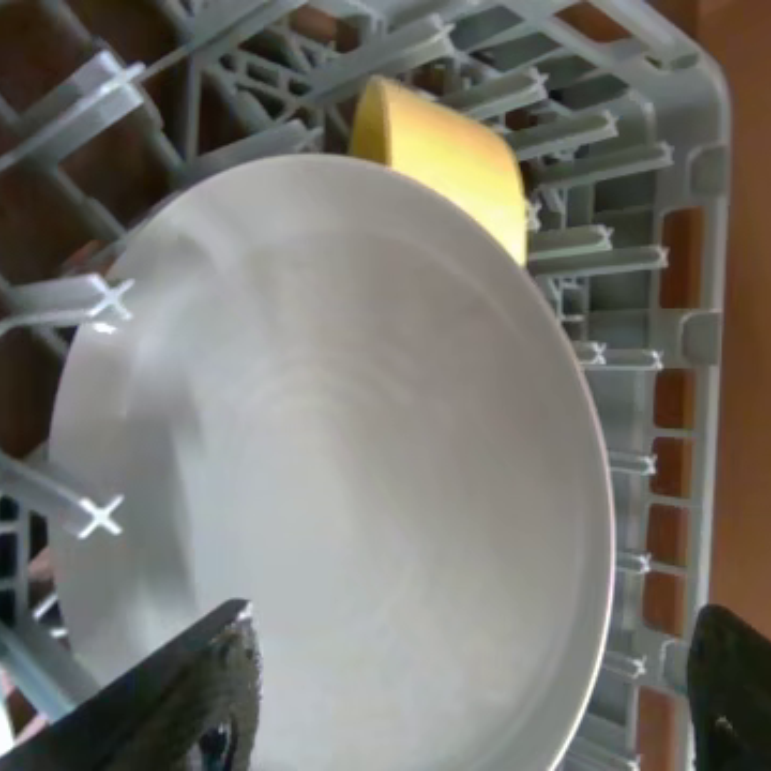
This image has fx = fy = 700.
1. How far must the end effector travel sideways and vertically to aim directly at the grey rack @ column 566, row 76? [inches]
2.1 inches to the right, 2.6 inches up
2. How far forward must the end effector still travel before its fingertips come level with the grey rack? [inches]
roughly 13.4 inches
